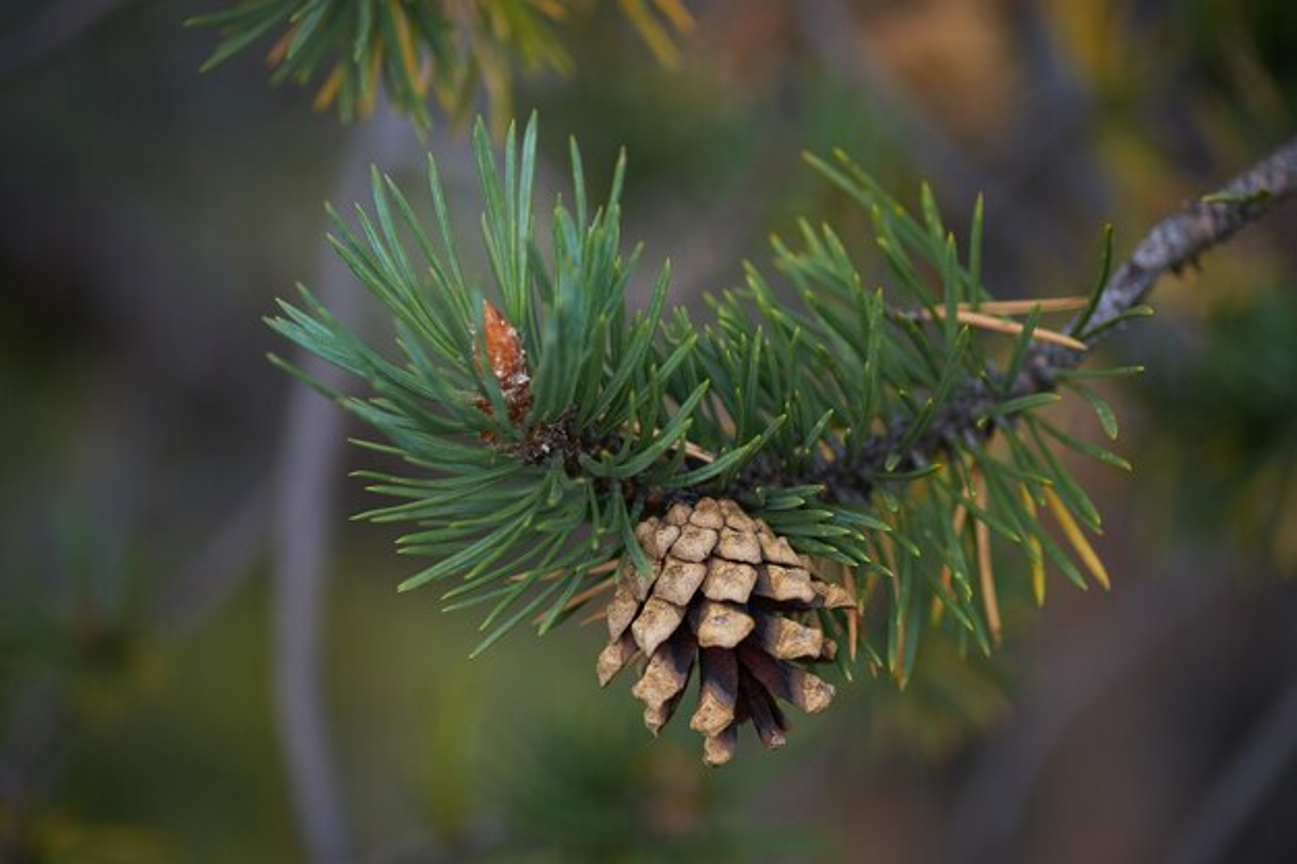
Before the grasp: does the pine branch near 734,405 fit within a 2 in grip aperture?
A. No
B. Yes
A
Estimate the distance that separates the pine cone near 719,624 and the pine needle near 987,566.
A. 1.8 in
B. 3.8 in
B
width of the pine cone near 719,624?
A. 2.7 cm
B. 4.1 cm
B
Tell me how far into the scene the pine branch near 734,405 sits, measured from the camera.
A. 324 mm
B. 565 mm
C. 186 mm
A
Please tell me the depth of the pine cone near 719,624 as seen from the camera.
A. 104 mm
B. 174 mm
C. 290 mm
C
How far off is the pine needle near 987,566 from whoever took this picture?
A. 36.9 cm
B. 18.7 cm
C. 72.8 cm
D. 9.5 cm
A
